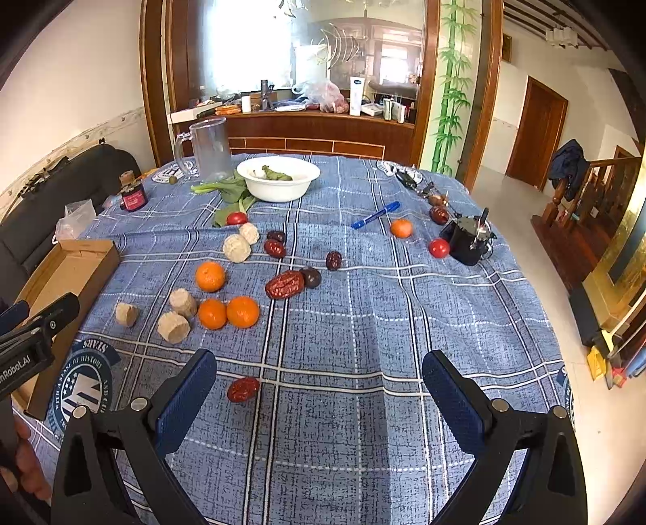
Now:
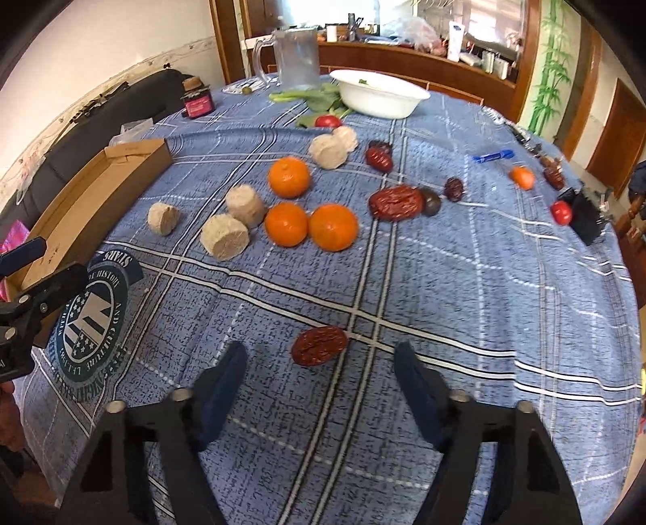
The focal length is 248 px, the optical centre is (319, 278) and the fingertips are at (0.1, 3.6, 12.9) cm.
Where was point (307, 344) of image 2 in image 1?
[235, 389]
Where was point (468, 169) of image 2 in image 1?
[347, 238]
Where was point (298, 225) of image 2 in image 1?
[220, 314]
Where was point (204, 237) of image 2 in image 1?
[160, 329]
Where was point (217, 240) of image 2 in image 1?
[170, 331]
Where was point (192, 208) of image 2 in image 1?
[146, 304]
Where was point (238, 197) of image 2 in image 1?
[178, 299]
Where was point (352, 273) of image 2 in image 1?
[258, 341]
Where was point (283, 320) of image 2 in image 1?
[220, 377]
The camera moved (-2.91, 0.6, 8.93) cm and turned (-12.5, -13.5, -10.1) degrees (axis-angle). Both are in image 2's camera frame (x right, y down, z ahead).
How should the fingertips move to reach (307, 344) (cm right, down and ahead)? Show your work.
In image 1: (235, 389)
Lens distortion: too large to triangulate
Depth by eye ≈ 12.5 cm
Right of the camera = (x − centre x) × depth ÷ focal length = (307 − 319) × 12.5 ÷ 248 = -0.6 cm
Down from the camera = (y − centre y) × depth ÷ focal length = (344 − 278) × 12.5 ÷ 248 = 3.3 cm
From the fingertips = (right, down, depth) − fingertips = (-0.6, 3.3, 12.5) − (0.1, 3.6, 12.9) = (-0.7, -0.3, -0.4) cm
Between the fingers? yes
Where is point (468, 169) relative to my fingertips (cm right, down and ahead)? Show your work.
In image 1: (347, 238)
Lens distortion: too large to triangulate
Depth by eye ≈ 21.0 cm
Right of the camera ≈ 15.9 cm
Down from the camera ≈ -11.6 cm
From the fingertips = (right, down, depth) − fingertips = (15.9, -11.6, 21.0) − (0.1, 3.6, 12.9) = (15.8, -15.2, 8.1) cm
Between the fingers? no
